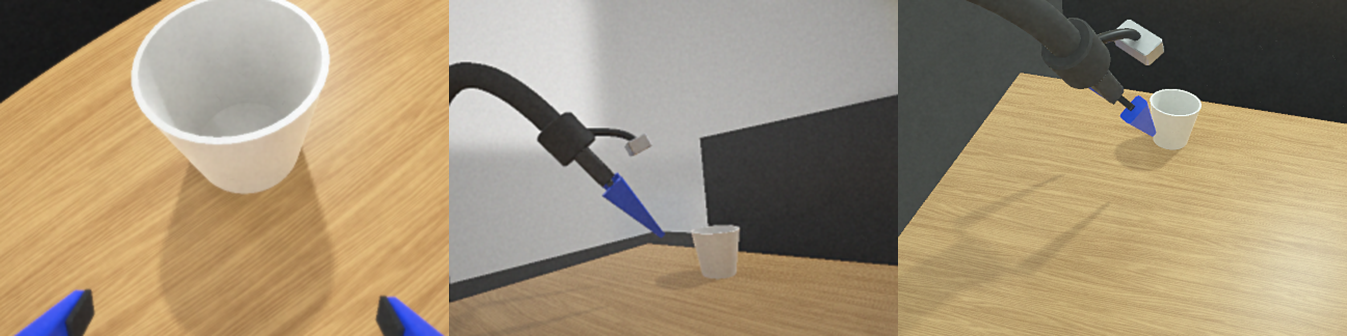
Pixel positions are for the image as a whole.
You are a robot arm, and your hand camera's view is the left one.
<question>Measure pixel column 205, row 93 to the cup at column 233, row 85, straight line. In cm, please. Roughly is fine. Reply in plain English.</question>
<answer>Straight line: 2 cm.</answer>
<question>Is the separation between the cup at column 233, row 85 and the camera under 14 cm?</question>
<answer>no</answer>
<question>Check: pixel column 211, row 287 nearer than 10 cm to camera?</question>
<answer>no</answer>
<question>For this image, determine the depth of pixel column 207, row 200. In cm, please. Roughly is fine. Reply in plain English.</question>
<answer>25 cm from the camera.</answer>
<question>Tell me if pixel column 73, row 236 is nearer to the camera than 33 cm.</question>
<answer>yes</answer>
